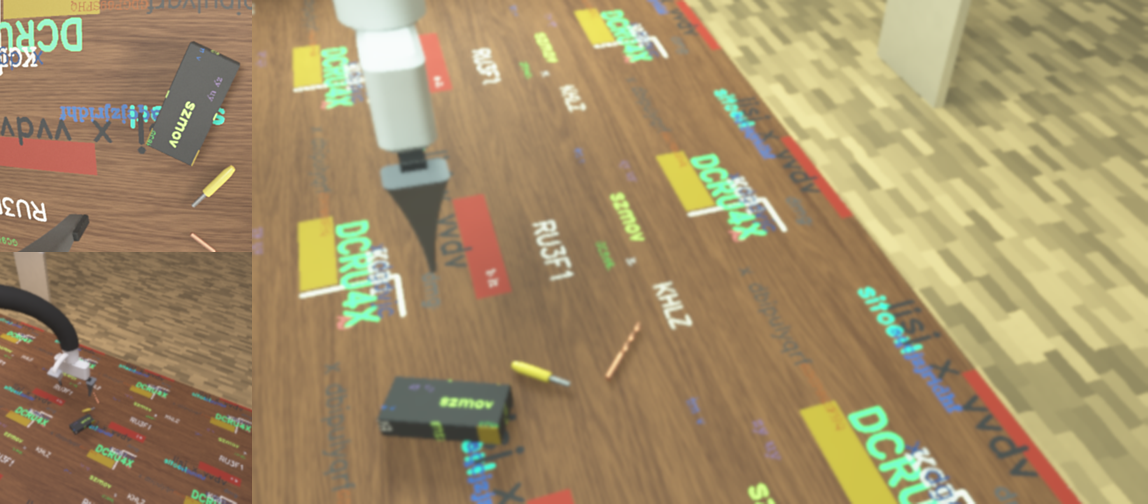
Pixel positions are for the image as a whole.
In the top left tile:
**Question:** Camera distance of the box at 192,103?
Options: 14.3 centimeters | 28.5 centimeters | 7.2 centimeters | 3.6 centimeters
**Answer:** 28.5 centimeters

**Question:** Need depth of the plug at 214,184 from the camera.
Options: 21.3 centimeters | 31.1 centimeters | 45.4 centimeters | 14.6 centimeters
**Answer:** 31.1 centimeters

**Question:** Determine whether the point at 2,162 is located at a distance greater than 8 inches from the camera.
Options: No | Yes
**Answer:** Yes

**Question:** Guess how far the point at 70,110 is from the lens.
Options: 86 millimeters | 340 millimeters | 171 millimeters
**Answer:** 340 millimeters

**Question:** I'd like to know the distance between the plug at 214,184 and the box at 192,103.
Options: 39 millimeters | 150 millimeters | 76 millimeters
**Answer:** 76 millimeters

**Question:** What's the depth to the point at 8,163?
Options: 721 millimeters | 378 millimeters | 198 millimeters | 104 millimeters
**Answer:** 378 millimeters

